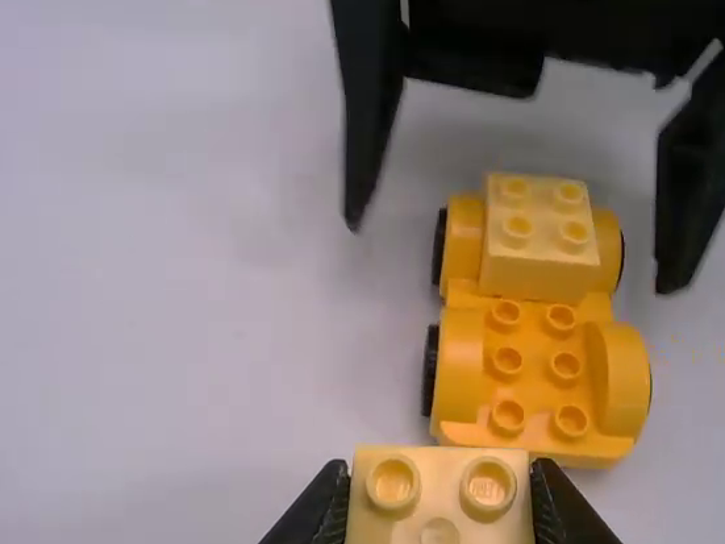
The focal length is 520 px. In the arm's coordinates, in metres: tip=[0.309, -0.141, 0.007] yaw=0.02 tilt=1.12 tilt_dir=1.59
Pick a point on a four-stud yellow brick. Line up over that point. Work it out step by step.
Four-stud yellow brick: at (441, 535)
Spot straight below the gripper: (432, 491)
Gap right in the picture ~ 0.001 m
Gap up in the picture ~ -0.009 m
Picture right, in the arm's axes = (cos(yaw), sin(yaw)) = (cos(0.02), sin(0.02)) = (1.000, 0.020)
Picture up, in the arm's axes = (-sin(yaw), cos(yaw)) = (-0.020, 1.000)
Move = gap right * picture right + gap up * picture up = 0.001 * (1.000, 0.020) + (-0.009) * (-0.020, 1.000) = (0.001, -0.009) m
Target = tip + move = (0.309, -0.141) + (0.001, -0.009) = (0.310, -0.150) m
Length of the move = sqrt(0.001**2 + (-0.009)**2) = 0.009 m
Already lined up (within 0.02 m)? 0.009 < 0.02, so yes
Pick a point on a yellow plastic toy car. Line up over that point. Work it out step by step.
Yellow plastic toy car: at (533, 366)
Spot straight below the gripper: (432, 491)
Gap right in the picture ~ 0.028 m
Gap up in the picture ~ 0.043 m
Picture right, in the arm's axes = (cos(yaw), sin(yaw)) = (cos(0.02), sin(0.02)) = (1.000, 0.020)
Picture up, in the arm's axes = (-sin(yaw), cos(yaw)) = (-0.020, 1.000)
Move = gap right * picture right + gap up * picture up = 0.028 * (1.000, 0.020) + 0.043 * (-0.020, 1.000) = (0.027, 0.044) m
Target = tip + move = (0.309, -0.141) + (0.027, 0.044) = (0.336, -0.097) m
Length of the move = sqrt(0.027**2 + 0.044**2) = 0.052 m
Already lined up (within 0.02 m)? 0.052 >= 0.02, so no
